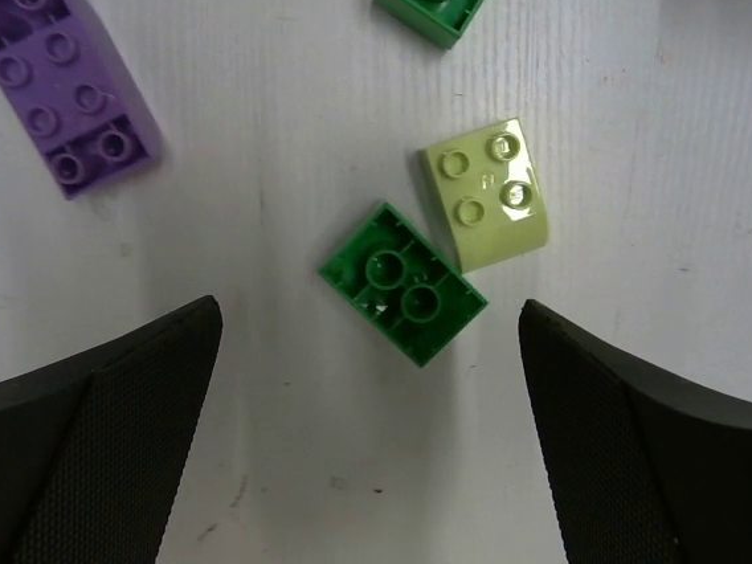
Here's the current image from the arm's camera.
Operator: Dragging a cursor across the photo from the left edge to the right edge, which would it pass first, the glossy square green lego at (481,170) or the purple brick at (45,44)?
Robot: the purple brick
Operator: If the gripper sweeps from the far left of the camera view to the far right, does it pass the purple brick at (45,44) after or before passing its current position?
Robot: before
